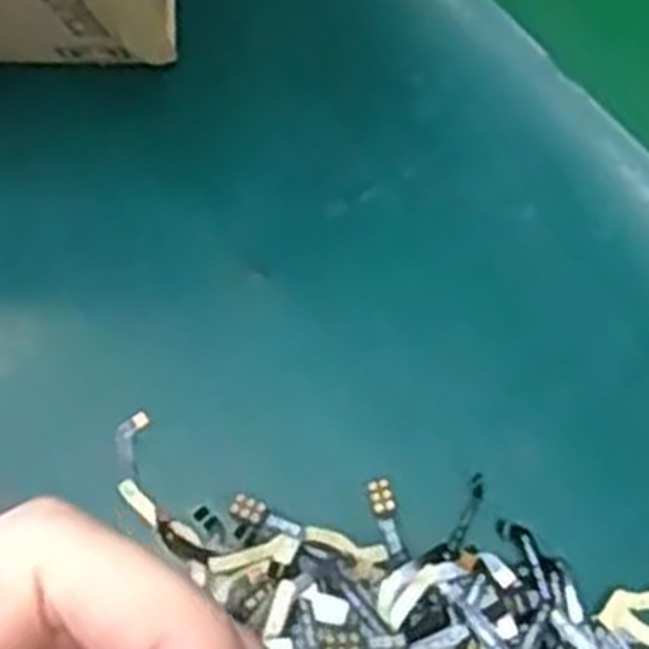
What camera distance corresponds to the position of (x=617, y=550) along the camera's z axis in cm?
27.0

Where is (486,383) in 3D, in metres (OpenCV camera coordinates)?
(0.037, 0.013, 0.284)

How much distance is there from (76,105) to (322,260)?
0.252ft

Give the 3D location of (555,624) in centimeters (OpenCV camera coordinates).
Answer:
(4.7, 6.1, 26.3)

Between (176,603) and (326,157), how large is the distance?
15.5 cm

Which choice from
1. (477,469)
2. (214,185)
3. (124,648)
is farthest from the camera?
(214,185)

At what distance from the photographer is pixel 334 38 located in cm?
31.3

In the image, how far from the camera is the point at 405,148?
305 mm

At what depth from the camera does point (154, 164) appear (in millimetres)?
308

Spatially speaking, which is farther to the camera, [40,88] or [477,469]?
[40,88]

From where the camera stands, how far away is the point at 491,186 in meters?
0.302

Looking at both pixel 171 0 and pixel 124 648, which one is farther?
pixel 171 0

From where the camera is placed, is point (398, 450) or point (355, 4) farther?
point (355, 4)

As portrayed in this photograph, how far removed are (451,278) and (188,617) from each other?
0.139 m

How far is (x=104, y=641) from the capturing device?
17.3 cm

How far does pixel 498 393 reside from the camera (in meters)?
0.282

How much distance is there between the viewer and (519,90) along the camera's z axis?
30.8 cm

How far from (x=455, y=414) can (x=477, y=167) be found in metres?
0.063

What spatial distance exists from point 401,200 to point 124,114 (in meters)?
0.075

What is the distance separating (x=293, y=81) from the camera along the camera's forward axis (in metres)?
0.311

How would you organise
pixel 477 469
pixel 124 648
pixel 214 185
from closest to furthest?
pixel 124 648
pixel 477 469
pixel 214 185

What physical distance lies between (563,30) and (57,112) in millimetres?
149

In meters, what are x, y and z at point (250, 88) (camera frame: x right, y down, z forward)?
(-0.019, -0.060, 0.311)
